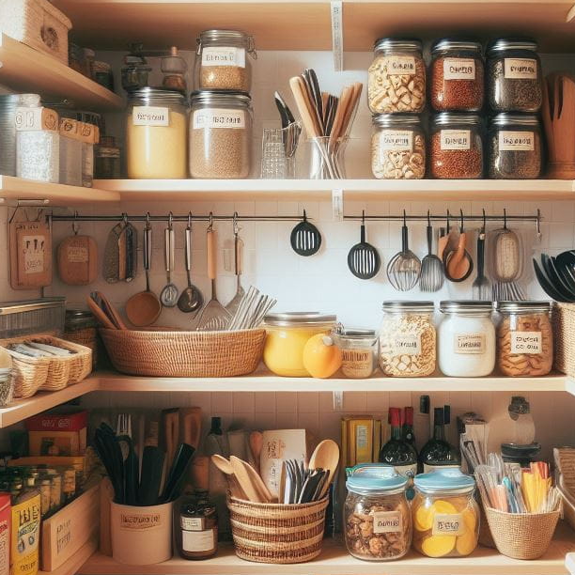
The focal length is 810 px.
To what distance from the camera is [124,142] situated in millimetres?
2526

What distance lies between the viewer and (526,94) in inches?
84.2

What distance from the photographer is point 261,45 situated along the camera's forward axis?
246cm

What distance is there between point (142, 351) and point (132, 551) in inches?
20.8

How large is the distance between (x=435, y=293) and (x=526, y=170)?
497 millimetres

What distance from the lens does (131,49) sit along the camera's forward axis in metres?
2.49

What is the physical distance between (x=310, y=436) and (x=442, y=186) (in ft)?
2.76

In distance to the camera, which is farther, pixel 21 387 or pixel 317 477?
pixel 317 477

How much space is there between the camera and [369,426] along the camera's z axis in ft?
7.84

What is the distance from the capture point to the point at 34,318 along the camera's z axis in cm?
212

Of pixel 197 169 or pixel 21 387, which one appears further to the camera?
pixel 197 169

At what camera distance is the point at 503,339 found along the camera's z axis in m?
2.21

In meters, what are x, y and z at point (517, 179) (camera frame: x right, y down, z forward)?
(0.61, -0.29, 2.14)

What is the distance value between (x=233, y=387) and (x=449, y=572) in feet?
2.45

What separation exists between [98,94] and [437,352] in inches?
46.3

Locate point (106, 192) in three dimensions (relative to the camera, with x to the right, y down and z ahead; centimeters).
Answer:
(-48, -25, 217)

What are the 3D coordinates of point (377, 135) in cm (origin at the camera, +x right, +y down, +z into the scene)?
(25, -41, 221)

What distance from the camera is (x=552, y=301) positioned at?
2391 millimetres

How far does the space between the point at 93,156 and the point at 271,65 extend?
63 centimetres

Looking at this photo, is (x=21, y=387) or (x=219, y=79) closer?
(x=21, y=387)

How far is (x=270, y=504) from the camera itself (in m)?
2.14
